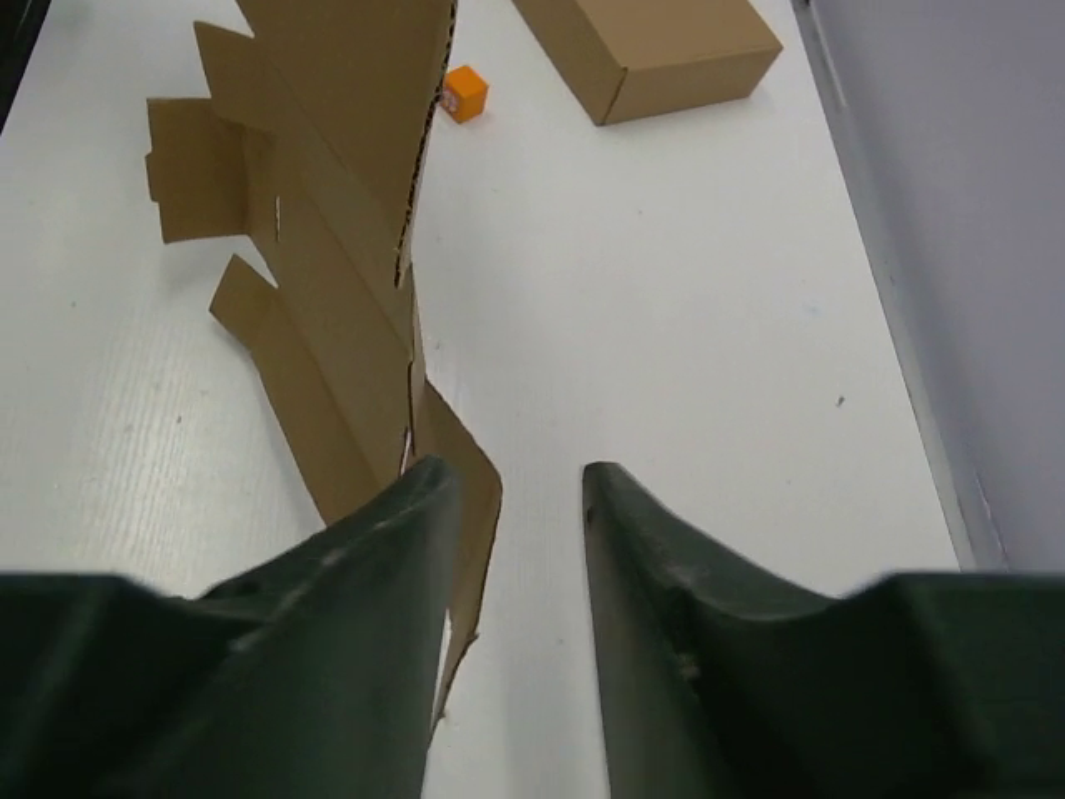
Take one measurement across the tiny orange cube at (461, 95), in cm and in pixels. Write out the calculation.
Real size ≈ 3.7 cm
Edge pixels: (447, 110), (480, 77)
Apparent size = √((480 − 447)² + (110 − 77)²) = 47 px
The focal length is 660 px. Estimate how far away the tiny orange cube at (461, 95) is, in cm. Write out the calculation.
Depth = focal length × real size / apparent size = 660 × 3.7 / 47 = 52.0 cm
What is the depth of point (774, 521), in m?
0.465
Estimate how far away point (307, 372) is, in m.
0.363
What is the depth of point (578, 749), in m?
0.375
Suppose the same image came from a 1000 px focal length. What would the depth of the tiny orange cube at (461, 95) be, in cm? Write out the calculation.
Depth = focal length × real size / apparent size = 1000 × 3.7 / 47 = 78.7 cm
